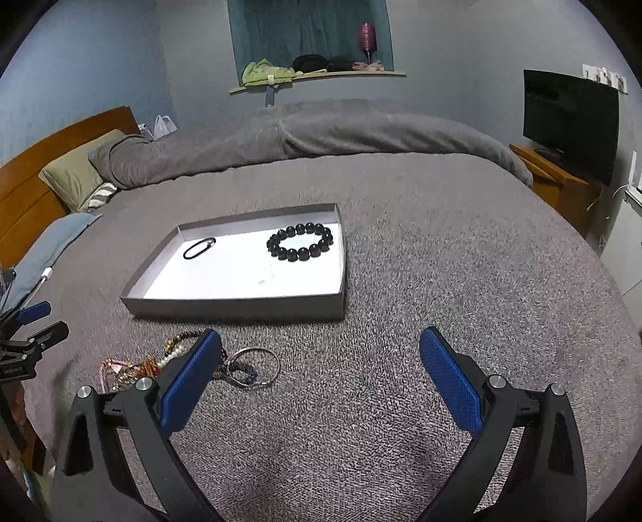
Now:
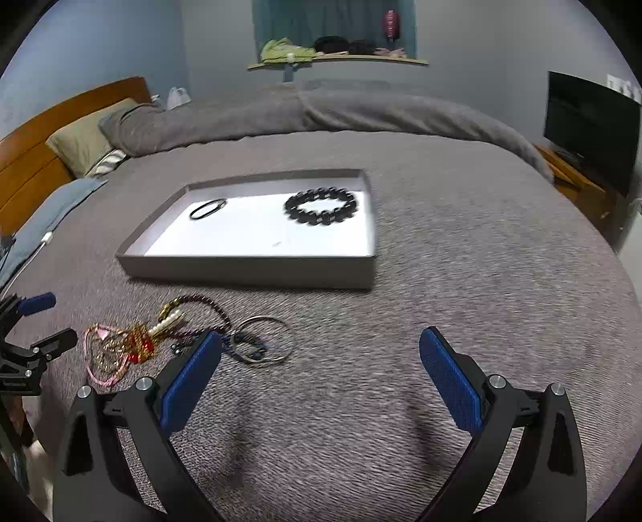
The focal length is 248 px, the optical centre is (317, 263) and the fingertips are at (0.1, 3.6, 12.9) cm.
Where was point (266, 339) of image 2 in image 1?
[256, 367]
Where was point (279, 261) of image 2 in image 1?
[263, 300]
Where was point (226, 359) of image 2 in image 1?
[225, 385]
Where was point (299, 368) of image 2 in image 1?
[283, 389]
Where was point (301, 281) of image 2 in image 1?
[282, 315]
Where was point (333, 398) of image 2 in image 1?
[311, 412]
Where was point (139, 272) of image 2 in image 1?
[142, 311]
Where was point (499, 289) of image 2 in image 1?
[461, 309]
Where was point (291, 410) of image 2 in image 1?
[278, 423]
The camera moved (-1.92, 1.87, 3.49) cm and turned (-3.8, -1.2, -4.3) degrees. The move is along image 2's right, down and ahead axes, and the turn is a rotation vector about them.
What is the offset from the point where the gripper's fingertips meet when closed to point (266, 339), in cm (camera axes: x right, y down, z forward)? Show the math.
Match in image 1: (256, 367)
Lens distortion: too large to triangulate
Depth ~ 17.6 cm
Right of the camera ~ -3.8 cm
Down from the camera ~ 5.7 cm
From the fingertips = (right, down, depth) - fingertips = (-3.8, 5.7, 17.6) - (0.1, 3.6, 12.9) = (-3.9, 2.1, 4.7) cm
Between the fingers? no
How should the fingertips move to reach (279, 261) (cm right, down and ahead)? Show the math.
Match in image 1: (263, 300)
Lens distortion: too large to triangulate
Depth ~ 19.4 cm
Right of the camera = (x - centre x) * depth / focal length = (279 - 317) * 19.4 / 248 = -3.0 cm
Down from the camera = (y - centre y) * depth / focal length = (261 - 263) * 19.4 / 248 = -0.2 cm
From the fingertips = (right, down, depth) - fingertips = (-3.0, -0.2, 19.4) - (0.1, 3.6, 12.9) = (-3.1, -3.8, 6.5) cm
Between the fingers? no
